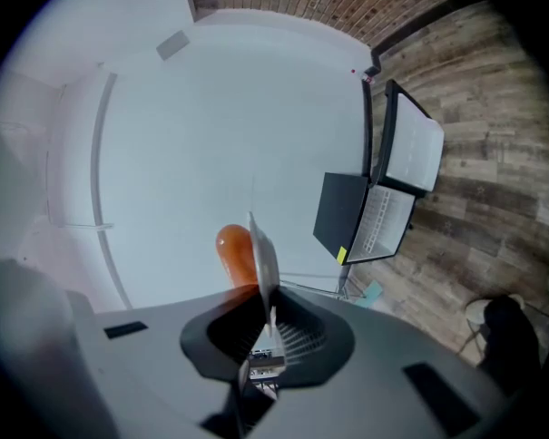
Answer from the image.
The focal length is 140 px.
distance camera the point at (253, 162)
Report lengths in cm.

Approx. 76.8 centimetres

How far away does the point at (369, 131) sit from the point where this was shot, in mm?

Approx. 825 millimetres

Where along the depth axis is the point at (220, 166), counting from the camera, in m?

Approx. 0.739 metres

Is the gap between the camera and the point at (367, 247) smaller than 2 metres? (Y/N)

Y

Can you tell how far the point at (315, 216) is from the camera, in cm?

Approx. 92.7 centimetres

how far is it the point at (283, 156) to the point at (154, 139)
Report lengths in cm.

Approx. 82.8 centimetres

